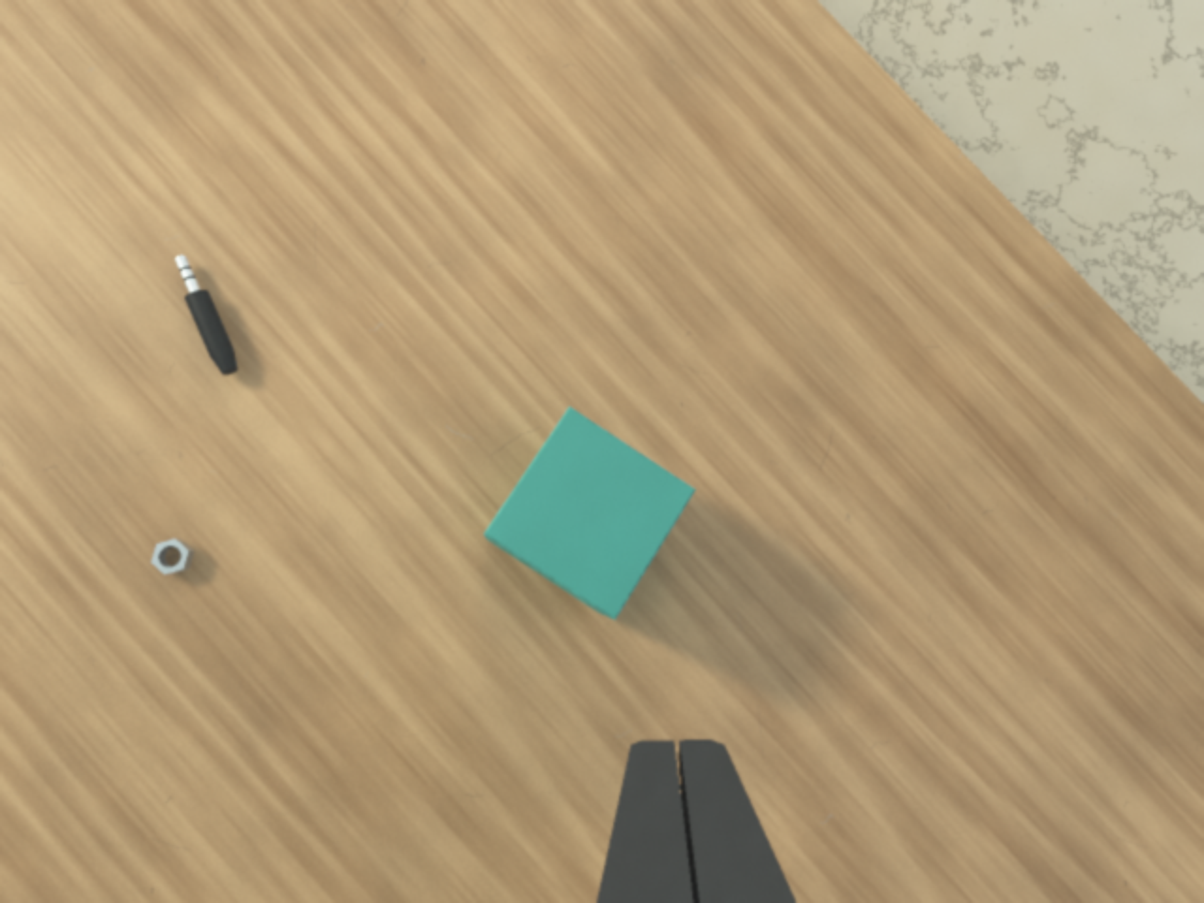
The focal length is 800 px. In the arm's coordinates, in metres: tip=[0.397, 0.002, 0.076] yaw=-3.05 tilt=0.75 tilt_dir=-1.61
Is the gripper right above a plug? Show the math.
Plug: at (207, 320)
Going straight down, the gripper lands at: (583, 651)
Offset right in the picture ≈ -0.119 m
Offset up in the picture ≈ 0.104 m
Picture right, in the arm's axes = (cos(yaw), sin(yaw)) = (cos(-3.05), sin(-3.05)) = (-0.996, -0.091)
Picture up, in the arm's axes = (-sin(yaw), cos(yaw)) = (0.091, -0.996)
Move = offset right × picture right + offset up × picture up = -0.119 × (-0.996, -0.091) + 0.104 × (0.091, -0.996) = (0.128, -0.093) m
Target = tip + move = (0.397, 0.002) + (0.128, -0.093) = (0.525, -0.091) m
Distance to move = √(0.128² + (-0.093)²) = 0.158 m
Lined up (within 0.02 m)? 0.158 ≥ 0.02, so no
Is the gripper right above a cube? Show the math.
Cube: at (589, 514)
Going straight down, the gripper lands at: (583, 651)
Offset right in the picture ≈ -0.002 m
Offset up in the picture ≈ 0.040 m
Picture right, in the arm's axes = (cos(yaw), sin(yaw)) = (cos(-3.05), sin(-3.05)) = (-0.996, -0.091)
Picture up, in the arm's axes = (-sin(yaw), cos(yaw)) = (0.091, -0.996)
Move = offset right × picture right + offset up × picture up = -0.002 × (-0.996, -0.091) + 0.040 × (0.091, -0.996) = (0.006, -0.040) m
Target = tip + move = (0.397, 0.002) + (0.006, -0.040) = (0.403, -0.038) m
Distance to move = √(0.006² + (-0.040)²) = 0.040 m
Lined up (within 0.02 m)? 0.040 ≥ 0.02, so no
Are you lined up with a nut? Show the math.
Nut: at (164, 550)
Going straight down, the gripper lands at: (583, 651)
Offset right in the picture ≈ -0.130 m
Offset up in the picture ≈ 0.033 m
Picture right, in the arm's axes = (cos(yaw), sin(yaw)) = (cos(-3.05), sin(-3.05)) = (-0.996, -0.091)
Picture up, in the arm's axes = (-sin(yaw), cos(yaw)) = (0.091, -0.996)
Move = offset right × picture right + offset up × picture up = -0.130 × (-0.996, -0.091) + 0.033 × (0.091, -0.996) = (0.132, -0.021) m
Target = tip + move = (0.397, 0.002) + (0.132, -0.021) = (0.529, -0.019) m
Distance to move = √(0.132² + (-0.021)²) = 0.134 m
Lined up (within 0.02 m)? 0.134 ≥ 0.02, so no
